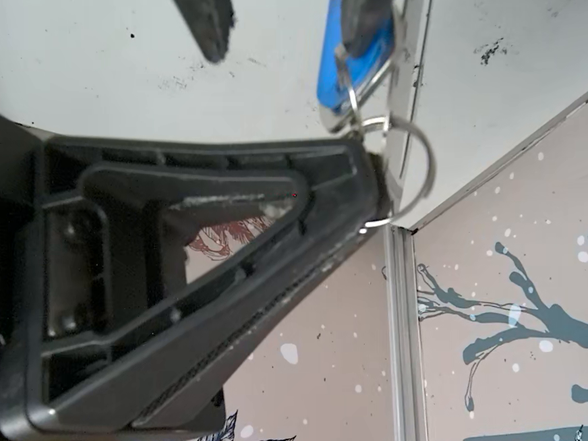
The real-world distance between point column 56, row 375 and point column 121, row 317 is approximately 18mm.
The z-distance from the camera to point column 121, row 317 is 102mm.
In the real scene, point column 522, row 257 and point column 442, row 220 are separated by 191mm, point to point.
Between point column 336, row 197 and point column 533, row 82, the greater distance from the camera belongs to point column 533, row 82.
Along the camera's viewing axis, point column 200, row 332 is 93mm out.
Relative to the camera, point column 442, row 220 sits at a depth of 820mm.
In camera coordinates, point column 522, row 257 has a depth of 645mm.
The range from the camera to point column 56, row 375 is 91mm.
